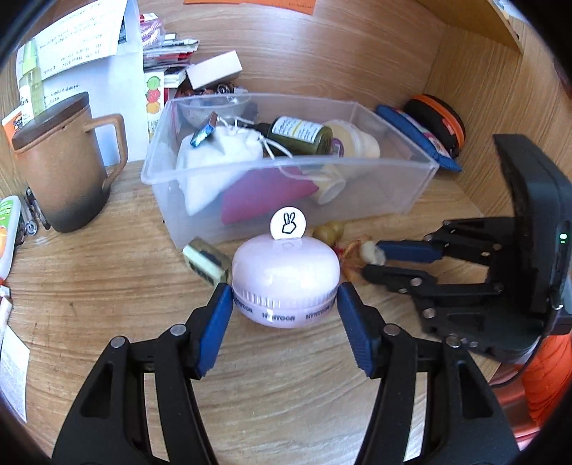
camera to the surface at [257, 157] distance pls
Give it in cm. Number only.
18.4
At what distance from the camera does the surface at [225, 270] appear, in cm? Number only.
13.0
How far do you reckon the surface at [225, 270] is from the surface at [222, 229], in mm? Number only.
39
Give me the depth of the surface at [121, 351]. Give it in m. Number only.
0.053
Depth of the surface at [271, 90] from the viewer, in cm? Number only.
32.7
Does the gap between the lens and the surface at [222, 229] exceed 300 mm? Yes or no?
No.
